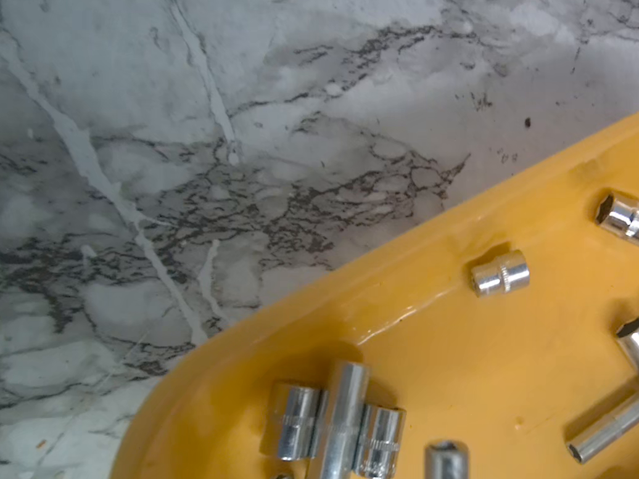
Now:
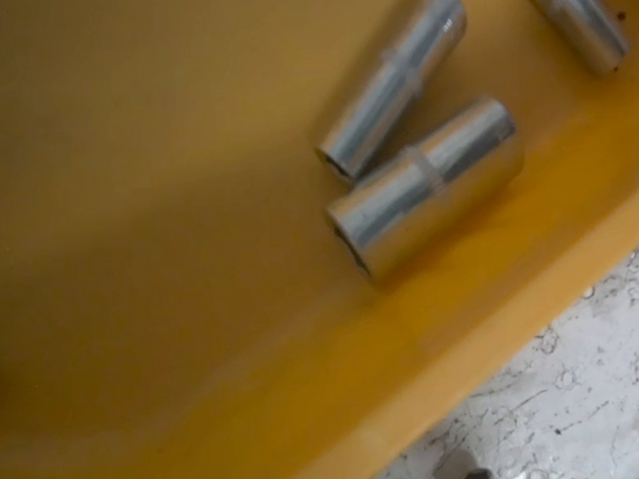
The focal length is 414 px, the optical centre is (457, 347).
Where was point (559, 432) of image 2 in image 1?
out of view
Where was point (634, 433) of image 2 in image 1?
out of view
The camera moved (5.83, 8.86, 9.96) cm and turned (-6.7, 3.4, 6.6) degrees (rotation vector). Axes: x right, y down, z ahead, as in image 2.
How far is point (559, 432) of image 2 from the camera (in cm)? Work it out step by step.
Same point in image 1: out of view, so can't triangulate
Depth by eye: about 12.5 cm
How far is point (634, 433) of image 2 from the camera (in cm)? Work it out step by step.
Same point in image 1: out of view, so can't triangulate
Depth by eye: about 13.4 cm
